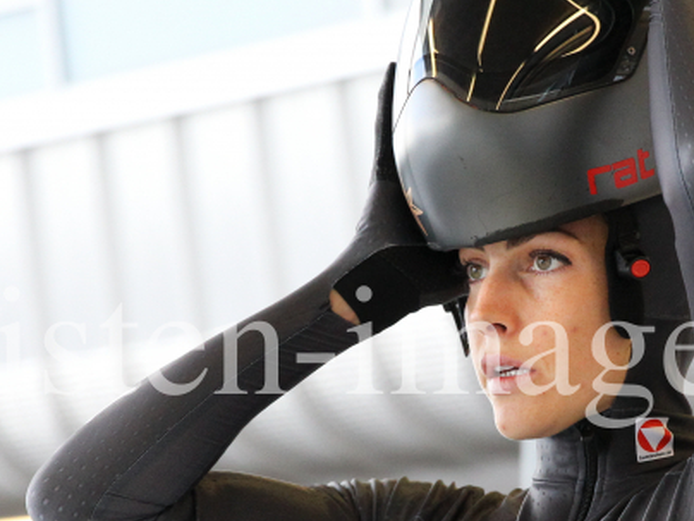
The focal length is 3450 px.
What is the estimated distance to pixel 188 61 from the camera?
1275 centimetres

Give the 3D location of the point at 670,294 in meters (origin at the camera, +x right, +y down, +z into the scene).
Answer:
(0.25, 0.03, 2.65)

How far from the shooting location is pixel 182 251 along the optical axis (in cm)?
1279

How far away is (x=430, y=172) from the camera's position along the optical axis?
2.58 meters

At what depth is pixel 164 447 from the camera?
8.84ft

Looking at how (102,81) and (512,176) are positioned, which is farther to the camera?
(102,81)

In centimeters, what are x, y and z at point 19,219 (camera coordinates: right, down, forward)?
(-125, -16, 1323)

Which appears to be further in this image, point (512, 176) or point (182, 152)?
point (182, 152)

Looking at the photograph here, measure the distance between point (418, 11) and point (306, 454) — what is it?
9.65m

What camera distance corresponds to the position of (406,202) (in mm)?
2792

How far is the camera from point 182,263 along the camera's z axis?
12.8 m

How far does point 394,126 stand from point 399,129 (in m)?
0.09

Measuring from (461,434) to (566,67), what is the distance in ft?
30.5

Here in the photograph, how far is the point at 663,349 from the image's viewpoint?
106 inches

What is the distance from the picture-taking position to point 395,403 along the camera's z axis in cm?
1168

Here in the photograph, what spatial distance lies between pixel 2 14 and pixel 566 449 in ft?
34.7

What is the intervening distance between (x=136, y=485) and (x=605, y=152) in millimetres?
472

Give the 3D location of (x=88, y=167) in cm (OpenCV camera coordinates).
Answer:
(-97, -35, 1307)

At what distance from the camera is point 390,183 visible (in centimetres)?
280

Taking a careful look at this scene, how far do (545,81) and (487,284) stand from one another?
189 mm
